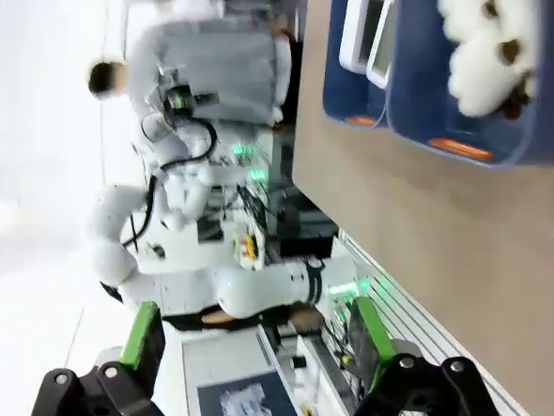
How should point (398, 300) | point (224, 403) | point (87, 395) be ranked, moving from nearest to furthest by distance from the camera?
point (87, 395) < point (398, 300) < point (224, 403)

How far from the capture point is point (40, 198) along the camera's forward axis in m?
3.696

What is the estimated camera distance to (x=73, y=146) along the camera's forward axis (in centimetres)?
365.0

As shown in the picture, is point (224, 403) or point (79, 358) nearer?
point (224, 403)

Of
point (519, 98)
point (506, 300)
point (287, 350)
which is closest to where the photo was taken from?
point (519, 98)

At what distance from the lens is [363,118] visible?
481 millimetres

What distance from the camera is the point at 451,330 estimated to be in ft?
1.288

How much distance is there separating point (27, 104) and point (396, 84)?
4429 millimetres

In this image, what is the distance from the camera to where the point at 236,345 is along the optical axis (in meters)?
1.362

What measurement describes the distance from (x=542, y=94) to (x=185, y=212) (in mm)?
2012

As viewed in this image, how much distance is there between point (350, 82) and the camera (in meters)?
0.548

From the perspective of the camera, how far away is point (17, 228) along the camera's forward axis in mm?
3673

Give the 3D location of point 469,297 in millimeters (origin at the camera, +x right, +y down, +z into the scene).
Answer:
(239, 110, 365)

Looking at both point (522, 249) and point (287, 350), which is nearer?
point (522, 249)

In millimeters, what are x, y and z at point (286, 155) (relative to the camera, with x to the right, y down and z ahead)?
(61, -327, 2098)

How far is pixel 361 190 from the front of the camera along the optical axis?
2.089ft

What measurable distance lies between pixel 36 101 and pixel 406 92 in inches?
172.57

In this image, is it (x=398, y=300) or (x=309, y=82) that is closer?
(x=398, y=300)

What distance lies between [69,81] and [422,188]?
4.222 m

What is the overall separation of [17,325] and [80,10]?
3.755 m

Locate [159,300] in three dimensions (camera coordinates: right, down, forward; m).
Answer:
(-0.304, 0.238, 0.818)

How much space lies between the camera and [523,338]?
27.7 cm

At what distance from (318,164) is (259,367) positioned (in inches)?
33.51
